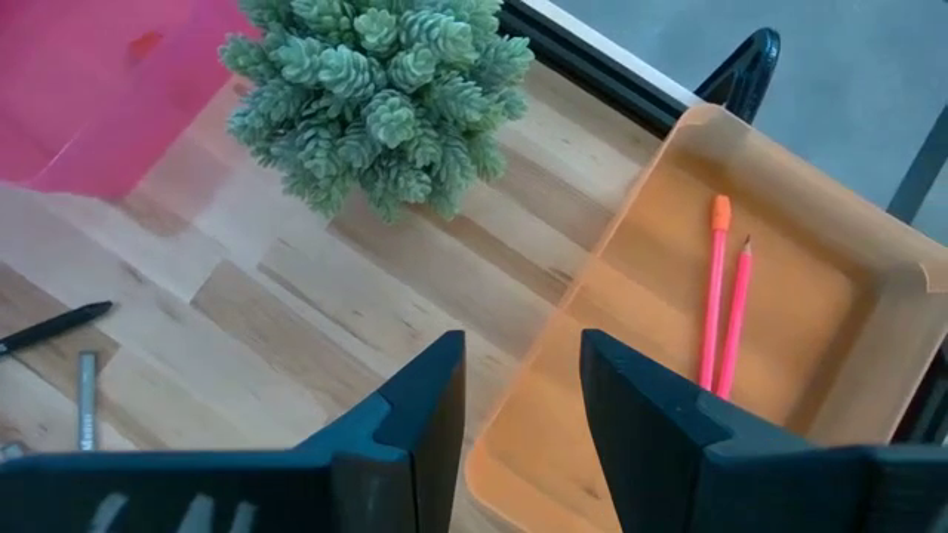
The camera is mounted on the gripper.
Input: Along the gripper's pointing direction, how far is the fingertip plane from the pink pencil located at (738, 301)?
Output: Something like 7.8 in.
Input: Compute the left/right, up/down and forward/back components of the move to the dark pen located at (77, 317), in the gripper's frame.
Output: Shift 10.7 in left, 3.2 in down and 7.0 in forward.
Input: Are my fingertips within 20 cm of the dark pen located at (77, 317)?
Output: No
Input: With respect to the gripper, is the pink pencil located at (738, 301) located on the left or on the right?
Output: Pretty sure it's right.
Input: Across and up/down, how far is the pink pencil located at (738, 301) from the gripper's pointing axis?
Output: Shift 6.3 in right and 3.1 in down.
